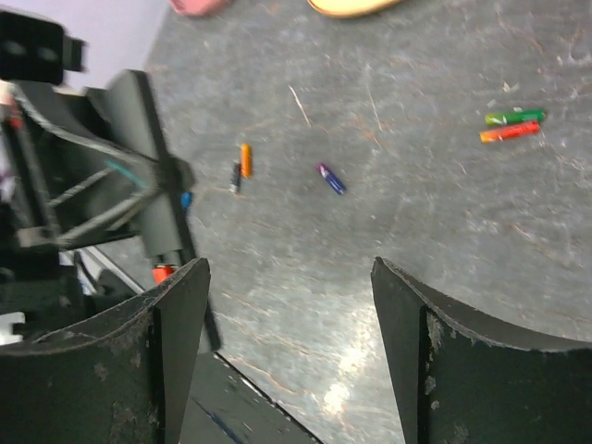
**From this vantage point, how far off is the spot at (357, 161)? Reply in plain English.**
The distance between the lens and the spot at (357, 161) is 38.4cm.

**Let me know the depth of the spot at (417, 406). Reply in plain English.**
The spot at (417, 406) lies at roughly 9.8cm from the camera.

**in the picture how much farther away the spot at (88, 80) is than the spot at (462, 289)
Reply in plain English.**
From the camera, the spot at (88, 80) is more distant than the spot at (462, 289) by 32.9cm.

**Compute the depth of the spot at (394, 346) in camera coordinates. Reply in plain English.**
The distance between the lens and the spot at (394, 346) is 11.8cm.

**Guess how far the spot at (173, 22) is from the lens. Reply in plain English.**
The spot at (173, 22) lies at roughly 62.0cm from the camera.

